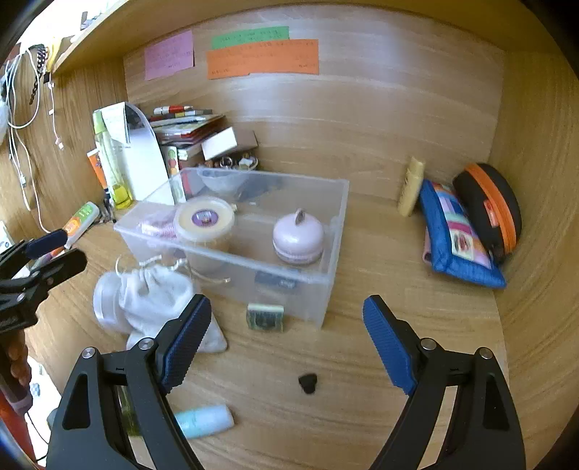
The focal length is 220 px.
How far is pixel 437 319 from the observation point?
19.8 centimetres

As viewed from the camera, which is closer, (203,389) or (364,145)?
(203,389)

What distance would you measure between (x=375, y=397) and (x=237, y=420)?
0.391 feet

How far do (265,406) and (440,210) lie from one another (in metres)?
0.30

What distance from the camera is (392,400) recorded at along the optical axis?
142 mm

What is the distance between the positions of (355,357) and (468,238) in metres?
0.20

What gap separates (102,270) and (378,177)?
0.48m

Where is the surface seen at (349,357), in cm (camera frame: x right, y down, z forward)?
(5.8, 10.8, 18.0)

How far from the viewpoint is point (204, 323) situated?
3.89 inches

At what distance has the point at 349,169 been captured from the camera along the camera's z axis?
37.2 centimetres

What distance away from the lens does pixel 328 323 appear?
210 millimetres

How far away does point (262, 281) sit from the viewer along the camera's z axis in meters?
0.18

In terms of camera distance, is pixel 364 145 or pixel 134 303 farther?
pixel 364 145

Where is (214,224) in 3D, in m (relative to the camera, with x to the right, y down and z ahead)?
(-0.074, -0.016, 0.222)

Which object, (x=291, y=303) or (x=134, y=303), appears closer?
(x=134, y=303)

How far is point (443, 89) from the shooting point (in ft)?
0.73

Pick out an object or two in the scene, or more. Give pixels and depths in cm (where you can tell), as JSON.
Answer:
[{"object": "blue pouch", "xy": [458, 250], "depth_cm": 20.0}, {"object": "purple label", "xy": [205, 219], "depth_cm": 22.5}, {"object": "pink macaron-shaped case", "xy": [298, 237], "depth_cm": 24.5}, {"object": "black-and-orange case", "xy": [489, 210]}, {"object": "clear plastic bin", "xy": [326, 289]}, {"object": "small green block", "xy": [265, 317], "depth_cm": 19.7}]

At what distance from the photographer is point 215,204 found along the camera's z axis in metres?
0.24
